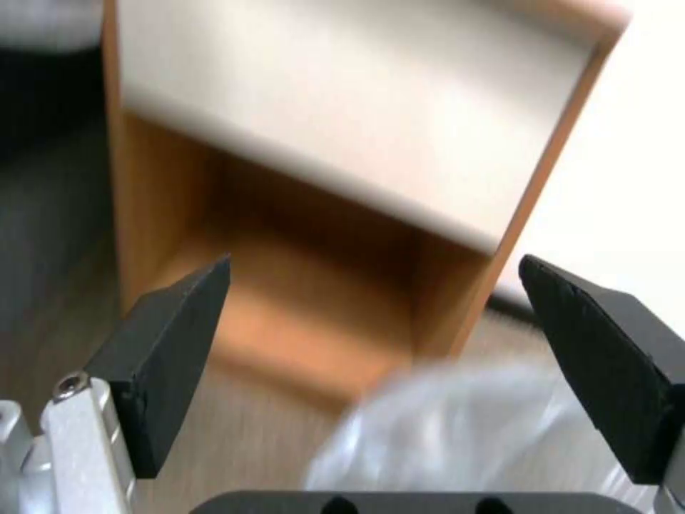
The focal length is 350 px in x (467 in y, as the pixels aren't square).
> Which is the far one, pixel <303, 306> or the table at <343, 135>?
pixel <303, 306>
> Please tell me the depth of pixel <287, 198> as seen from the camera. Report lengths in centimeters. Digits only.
65.3
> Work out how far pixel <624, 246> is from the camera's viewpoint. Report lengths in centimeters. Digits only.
66.7
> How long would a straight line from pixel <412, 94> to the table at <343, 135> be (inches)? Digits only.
2.4
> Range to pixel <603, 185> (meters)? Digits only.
0.622
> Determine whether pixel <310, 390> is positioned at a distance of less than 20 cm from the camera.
nope
